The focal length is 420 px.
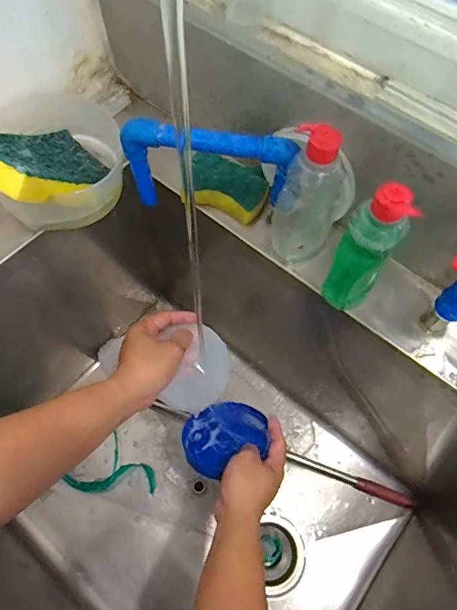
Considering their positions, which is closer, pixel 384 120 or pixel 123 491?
pixel 384 120

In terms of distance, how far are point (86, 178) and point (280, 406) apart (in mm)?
521

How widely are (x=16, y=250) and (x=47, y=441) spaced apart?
232 mm

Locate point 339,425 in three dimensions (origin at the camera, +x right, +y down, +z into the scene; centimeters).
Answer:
(20.9, 22.8, 79.6)

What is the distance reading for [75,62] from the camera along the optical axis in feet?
1.762

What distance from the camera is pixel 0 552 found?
670 millimetres

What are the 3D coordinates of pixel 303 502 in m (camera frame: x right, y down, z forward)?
(0.128, 0.338, 0.725)

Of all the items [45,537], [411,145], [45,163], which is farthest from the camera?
[45,537]

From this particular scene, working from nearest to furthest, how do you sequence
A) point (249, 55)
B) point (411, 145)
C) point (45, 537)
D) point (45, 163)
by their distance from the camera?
point (411, 145) < point (249, 55) < point (45, 163) < point (45, 537)

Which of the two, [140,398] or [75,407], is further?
[140,398]

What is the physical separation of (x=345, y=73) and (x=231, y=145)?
15.8cm

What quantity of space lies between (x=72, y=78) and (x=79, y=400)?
1.364 ft

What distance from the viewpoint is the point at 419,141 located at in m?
0.361

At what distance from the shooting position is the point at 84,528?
0.690m

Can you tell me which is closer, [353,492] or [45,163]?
[45,163]

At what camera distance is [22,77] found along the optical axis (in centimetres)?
49.4

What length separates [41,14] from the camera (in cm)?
47.2

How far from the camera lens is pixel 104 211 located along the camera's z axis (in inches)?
19.36

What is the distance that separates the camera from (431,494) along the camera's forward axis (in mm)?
728

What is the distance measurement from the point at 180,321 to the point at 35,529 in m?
0.461

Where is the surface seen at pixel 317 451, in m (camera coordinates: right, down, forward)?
(0.162, 0.266, 0.766)

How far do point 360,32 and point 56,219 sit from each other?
0.371 metres

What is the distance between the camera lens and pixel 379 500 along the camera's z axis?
0.709 meters
